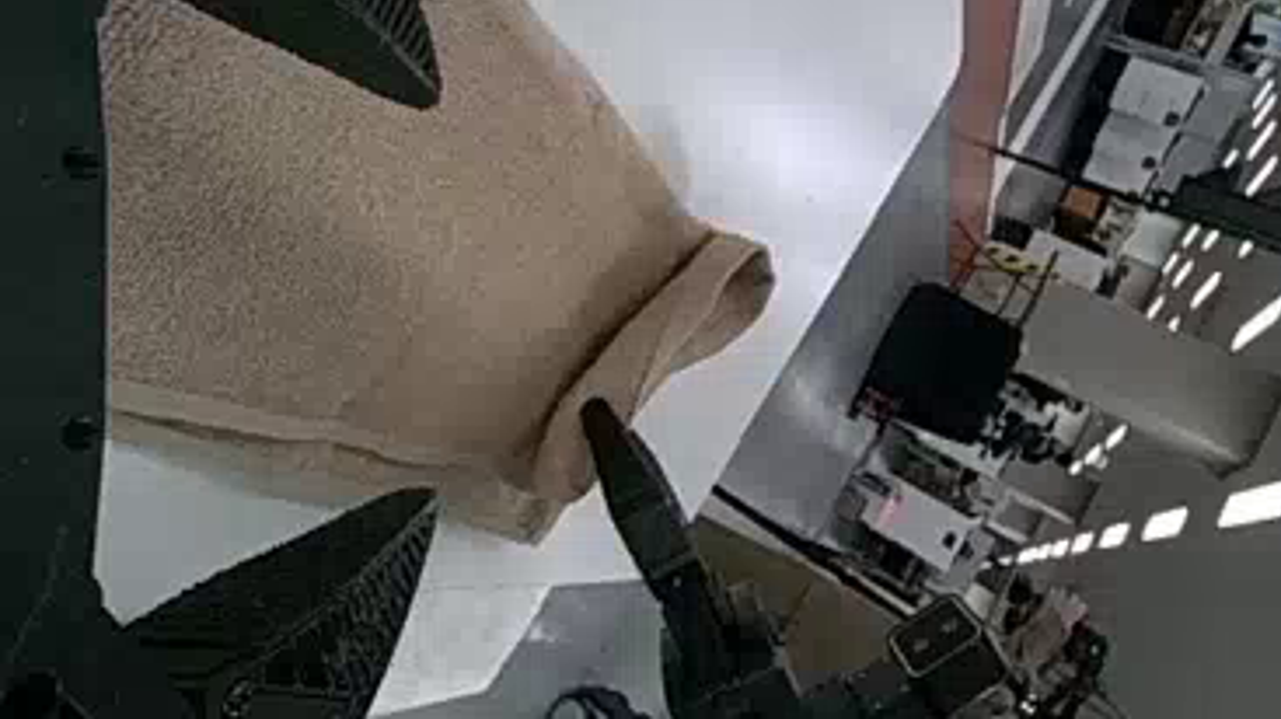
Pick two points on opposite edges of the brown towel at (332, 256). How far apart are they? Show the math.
Physical size: about 18.8 cm
Endpoints: (122, 435), (569, 56)
Apparent size = sqrt((569 - 122)^2 + (435 - 56)^2) = 586 px
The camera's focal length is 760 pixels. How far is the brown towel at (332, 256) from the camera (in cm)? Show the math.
Depth = focal length * physical size / apparent size = 760 * 18.8 / 586 = 24.4 cm
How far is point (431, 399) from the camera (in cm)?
30.7
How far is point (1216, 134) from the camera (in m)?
7.753
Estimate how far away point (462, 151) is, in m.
0.262
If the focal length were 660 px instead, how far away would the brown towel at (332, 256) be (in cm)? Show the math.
Depth = focal length * physical size / apparent size = 660 * 18.8 / 586 = 21.2 cm
